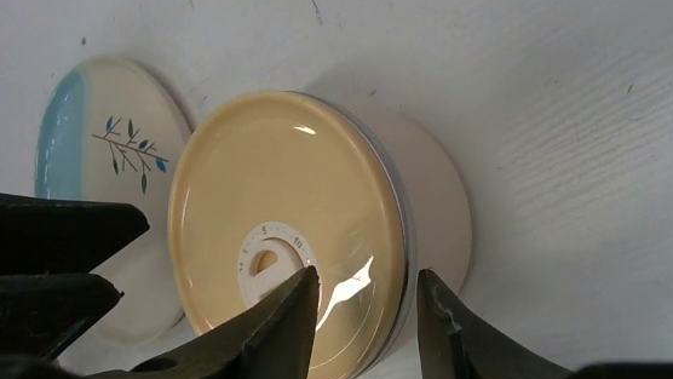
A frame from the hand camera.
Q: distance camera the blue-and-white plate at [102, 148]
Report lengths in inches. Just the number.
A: 13.5
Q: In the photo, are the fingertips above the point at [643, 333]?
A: yes
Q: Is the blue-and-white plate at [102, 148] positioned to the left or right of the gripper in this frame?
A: left
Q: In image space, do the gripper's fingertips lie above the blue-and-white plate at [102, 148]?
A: no
